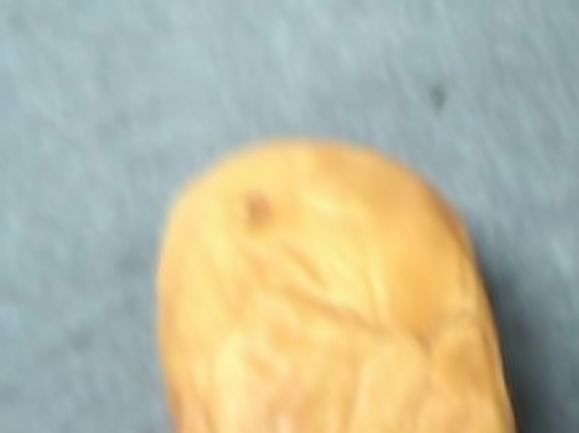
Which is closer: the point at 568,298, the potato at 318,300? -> potato at 318,300
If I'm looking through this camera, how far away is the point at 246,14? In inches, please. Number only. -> 6.9
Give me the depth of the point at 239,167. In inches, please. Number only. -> 4.7
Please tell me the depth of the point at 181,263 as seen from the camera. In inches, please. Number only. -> 4.5
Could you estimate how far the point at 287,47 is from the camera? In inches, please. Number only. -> 6.8
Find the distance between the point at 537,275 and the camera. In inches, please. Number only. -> 6.2
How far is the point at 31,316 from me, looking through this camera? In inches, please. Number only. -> 6.2
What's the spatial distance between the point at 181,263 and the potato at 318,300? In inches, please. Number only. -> 0.8
